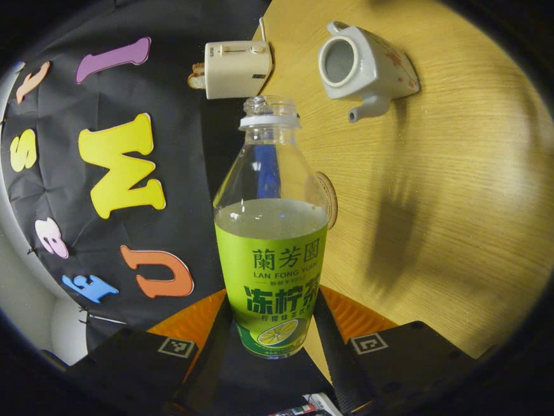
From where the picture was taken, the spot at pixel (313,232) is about 8.4 centimeters away.
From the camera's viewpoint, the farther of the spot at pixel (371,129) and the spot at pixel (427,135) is the spot at pixel (371,129).
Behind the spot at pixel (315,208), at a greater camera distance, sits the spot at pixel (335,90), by 4.2 centimeters.
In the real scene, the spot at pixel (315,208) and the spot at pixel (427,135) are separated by 14.5 centimeters, point to point.
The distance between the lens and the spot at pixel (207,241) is 62.7 centimeters.
